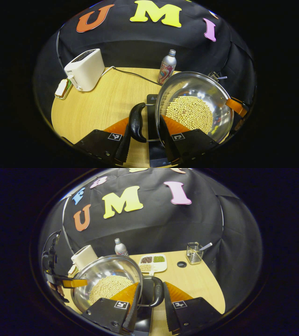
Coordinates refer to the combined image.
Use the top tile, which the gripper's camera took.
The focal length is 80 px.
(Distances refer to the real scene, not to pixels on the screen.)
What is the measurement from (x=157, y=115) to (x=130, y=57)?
0.47m

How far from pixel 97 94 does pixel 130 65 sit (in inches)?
13.05

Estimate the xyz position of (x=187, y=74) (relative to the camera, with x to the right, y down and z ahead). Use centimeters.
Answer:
(11.7, -3.9, 20.4)

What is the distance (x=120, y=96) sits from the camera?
28.2cm

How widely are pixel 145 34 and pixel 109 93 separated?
43.2 centimetres

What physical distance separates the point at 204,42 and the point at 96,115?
83.2cm

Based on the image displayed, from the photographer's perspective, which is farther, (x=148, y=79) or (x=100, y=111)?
(x=148, y=79)

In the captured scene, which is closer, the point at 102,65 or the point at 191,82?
the point at 191,82

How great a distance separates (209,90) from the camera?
21.5cm

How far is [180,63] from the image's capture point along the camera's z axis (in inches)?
20.24

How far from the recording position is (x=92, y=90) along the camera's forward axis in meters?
0.28

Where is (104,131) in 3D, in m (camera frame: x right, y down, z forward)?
(-0.061, 0.072, 0.070)

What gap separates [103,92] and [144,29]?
466 millimetres

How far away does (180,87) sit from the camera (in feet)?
0.74

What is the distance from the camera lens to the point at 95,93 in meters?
0.27

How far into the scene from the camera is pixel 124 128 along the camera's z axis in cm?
9.6

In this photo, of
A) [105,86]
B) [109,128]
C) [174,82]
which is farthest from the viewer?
[105,86]

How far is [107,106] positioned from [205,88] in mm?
374

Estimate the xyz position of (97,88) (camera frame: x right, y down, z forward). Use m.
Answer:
(-0.247, 0.014, 0.292)

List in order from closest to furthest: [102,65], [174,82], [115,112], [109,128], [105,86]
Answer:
[109,128]
[174,82]
[115,112]
[105,86]
[102,65]

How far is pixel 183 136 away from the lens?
63mm

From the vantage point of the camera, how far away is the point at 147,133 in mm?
179

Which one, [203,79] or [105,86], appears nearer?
[203,79]
